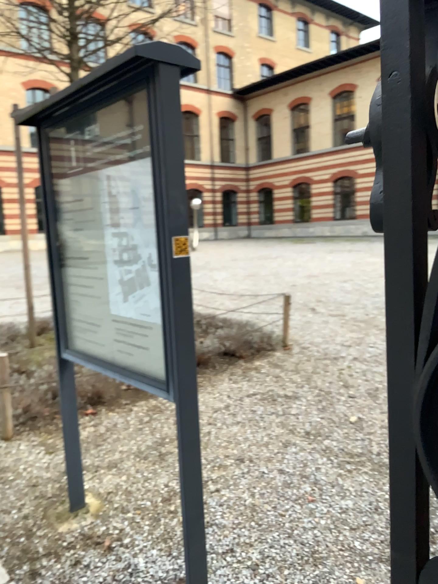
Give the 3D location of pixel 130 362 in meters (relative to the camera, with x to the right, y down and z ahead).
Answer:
(-0.35, 0.31, 1.95)

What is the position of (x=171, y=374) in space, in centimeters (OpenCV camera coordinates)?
(-16, 31, 170)

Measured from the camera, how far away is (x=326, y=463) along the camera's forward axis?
9.36 ft

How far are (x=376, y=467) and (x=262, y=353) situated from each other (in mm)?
2250

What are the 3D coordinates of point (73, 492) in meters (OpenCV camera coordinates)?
(-0.74, 1.06, 2.51)

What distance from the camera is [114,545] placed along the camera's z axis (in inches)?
88.3

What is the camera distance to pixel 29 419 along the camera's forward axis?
356 centimetres

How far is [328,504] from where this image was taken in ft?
8.09

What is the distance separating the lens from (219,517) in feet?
7.86

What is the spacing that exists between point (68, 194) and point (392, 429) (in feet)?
6.74

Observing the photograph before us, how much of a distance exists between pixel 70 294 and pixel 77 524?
3.73ft

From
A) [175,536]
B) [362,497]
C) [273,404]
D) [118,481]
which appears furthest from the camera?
[273,404]

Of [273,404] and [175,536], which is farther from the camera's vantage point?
[273,404]

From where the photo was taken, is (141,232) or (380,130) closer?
(380,130)

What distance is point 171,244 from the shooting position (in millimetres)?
1603

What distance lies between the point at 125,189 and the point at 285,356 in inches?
134

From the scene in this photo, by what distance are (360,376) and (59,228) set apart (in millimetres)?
2938

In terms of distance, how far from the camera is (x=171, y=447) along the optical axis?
3107 mm

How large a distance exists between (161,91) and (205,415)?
8.73ft

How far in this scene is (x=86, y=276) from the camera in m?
2.16

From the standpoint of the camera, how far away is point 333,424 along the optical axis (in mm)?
3359

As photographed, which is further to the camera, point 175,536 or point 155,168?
point 175,536

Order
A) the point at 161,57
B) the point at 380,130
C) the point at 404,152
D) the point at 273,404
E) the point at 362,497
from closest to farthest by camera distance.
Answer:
the point at 404,152
the point at 380,130
the point at 161,57
the point at 362,497
the point at 273,404
